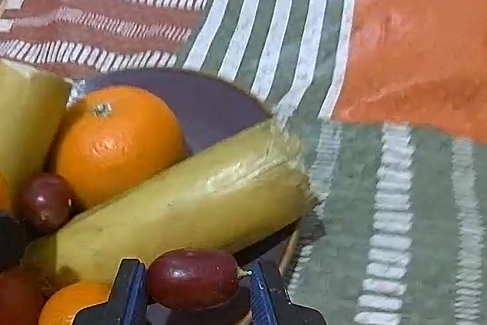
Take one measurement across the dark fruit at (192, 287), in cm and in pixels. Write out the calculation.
True size ~ 1.7 cm
Edge pixels: (192, 249), (192, 310)
Size in pixels = 310 - 249 = 61 px
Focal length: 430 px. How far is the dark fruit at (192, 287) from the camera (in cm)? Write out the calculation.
Distance = focal length * true size / size in pixels = 430 * 1.7 / 61 = 12.0 cm
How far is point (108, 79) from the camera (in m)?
0.24
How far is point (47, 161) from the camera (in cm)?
17.1
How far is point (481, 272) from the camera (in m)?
0.14
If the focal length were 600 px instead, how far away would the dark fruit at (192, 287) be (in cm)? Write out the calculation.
Distance = focal length * true size / size in pixels = 600 * 1.7 / 61 = 16.7 cm
